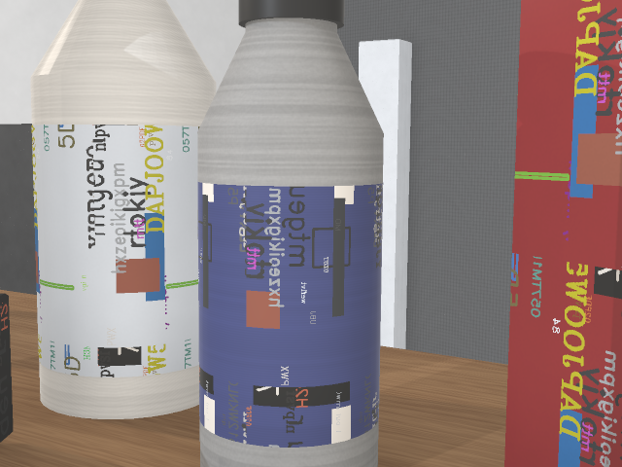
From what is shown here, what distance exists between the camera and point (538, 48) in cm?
20.9

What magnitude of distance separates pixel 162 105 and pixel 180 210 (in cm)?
3.7

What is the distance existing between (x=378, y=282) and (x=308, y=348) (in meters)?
0.030

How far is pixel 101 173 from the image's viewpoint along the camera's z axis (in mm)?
266

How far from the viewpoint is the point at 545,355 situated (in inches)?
8.36

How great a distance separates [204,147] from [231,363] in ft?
0.194

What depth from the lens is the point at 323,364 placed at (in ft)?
0.692

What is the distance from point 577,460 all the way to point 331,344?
7.0cm

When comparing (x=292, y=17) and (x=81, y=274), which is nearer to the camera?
(x=292, y=17)

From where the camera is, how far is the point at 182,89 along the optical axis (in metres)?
0.274

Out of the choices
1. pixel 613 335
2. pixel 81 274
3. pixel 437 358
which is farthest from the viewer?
pixel 437 358

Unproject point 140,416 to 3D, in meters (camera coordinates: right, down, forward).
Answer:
(-0.060, 0.064, 0.277)

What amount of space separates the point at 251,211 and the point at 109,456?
9.4 cm

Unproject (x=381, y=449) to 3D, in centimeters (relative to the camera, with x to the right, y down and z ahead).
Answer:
(2.2, 6.8, 25.1)

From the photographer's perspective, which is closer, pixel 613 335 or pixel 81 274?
pixel 613 335

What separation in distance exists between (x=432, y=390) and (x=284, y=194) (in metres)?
0.140

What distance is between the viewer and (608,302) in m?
0.194

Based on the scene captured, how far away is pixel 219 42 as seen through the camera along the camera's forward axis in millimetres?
3002

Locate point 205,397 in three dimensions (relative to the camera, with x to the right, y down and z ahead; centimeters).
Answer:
(-3.0, 4.6, 22.5)

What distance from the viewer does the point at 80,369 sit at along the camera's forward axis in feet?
0.903

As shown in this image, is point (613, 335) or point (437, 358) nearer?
point (613, 335)

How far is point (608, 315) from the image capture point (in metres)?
0.194

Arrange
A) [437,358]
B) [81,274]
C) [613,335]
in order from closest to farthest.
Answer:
[613,335] → [81,274] → [437,358]
